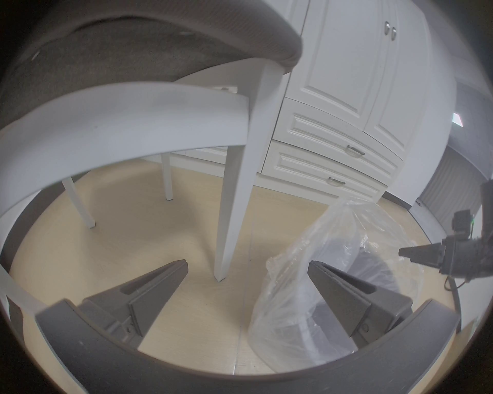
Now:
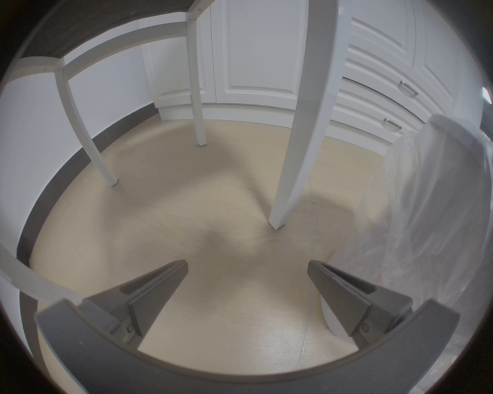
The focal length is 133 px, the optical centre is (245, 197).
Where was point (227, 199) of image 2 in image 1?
[185, 256]
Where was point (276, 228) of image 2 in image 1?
[218, 280]
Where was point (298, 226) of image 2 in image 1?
[235, 278]
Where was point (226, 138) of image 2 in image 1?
[190, 193]
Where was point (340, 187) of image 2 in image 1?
[275, 244]
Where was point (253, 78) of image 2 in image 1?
hidden
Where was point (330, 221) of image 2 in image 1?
[260, 274]
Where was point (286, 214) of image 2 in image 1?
[222, 274]
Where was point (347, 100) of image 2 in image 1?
[295, 164]
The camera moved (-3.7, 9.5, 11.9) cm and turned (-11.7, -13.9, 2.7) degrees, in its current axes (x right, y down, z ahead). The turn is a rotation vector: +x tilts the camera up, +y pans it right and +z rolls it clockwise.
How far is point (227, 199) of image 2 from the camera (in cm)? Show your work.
Match in image 1: (185, 256)
Lens distortion: too large to triangulate
Depth by eye ≈ 28.5 cm
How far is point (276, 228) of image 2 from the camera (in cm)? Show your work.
Match in image 1: (218, 280)
Lens distortion: too large to triangulate
Depth by eye ≈ 23.4 cm
